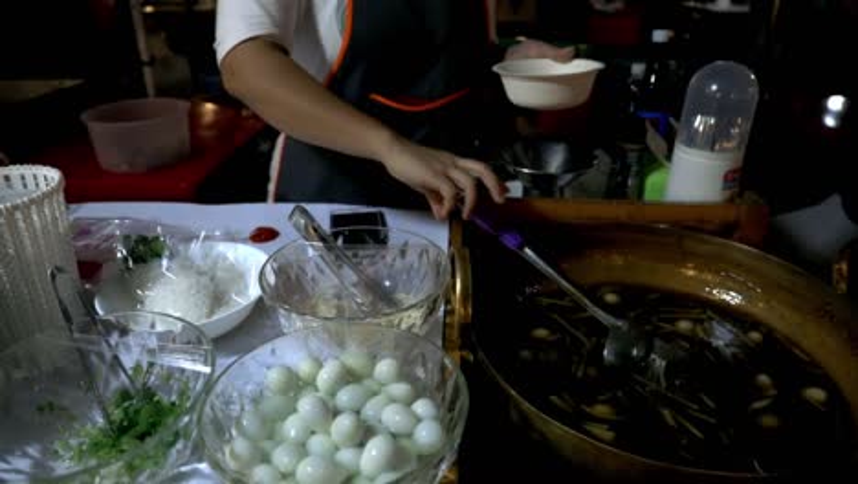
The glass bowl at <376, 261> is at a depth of 876 millimeters.
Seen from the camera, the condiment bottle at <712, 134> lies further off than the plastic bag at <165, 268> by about 247 millimeters.
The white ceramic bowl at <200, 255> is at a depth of 891 millimeters.
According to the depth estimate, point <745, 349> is 872 millimeters from the camera.
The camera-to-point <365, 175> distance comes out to 1194 millimeters.
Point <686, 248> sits 969 millimeters from the camera.
